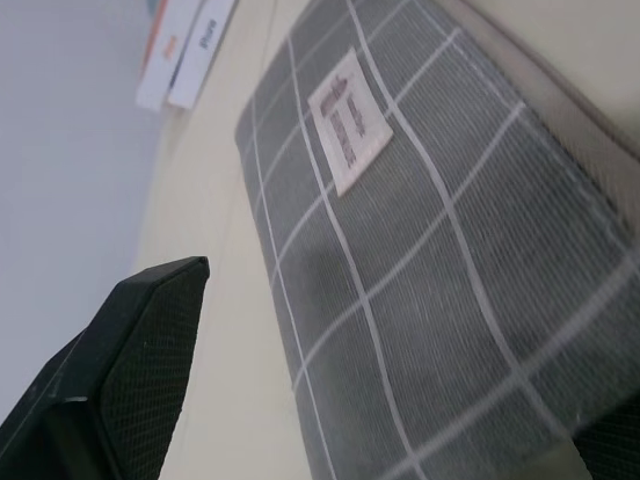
Report the depth value at pixel [428, 349]. [inches] Format: JSON Answer: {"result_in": 3.5}
Report the depth value at pixel [471, 398]. [inches] Format: JSON Answer: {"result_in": 3.1}
Report the depth value at pixel [540, 103]. [inches] Format: JSON Answer: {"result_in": 3.3}
Report the depth value at pixel [603, 441]. [inches] Format: JSON Answer: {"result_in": 2.6}
Report the depth value at pixel [406, 426]. [inches] Format: JSON Answer: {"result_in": 3.5}
Report the depth value at pixel [168, 297]. [inches] Format: JSON Answer: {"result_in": 3.1}
Estimate how far pixel [428, 349] lies from pixel [406, 426] in the physical scene. [inches] Format: JSON Answer: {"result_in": 0.6}
What's the spatial distance between pixel [168, 297] and pixel [408, 130] (inches)? Format: JSON Answer: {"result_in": 2.7}
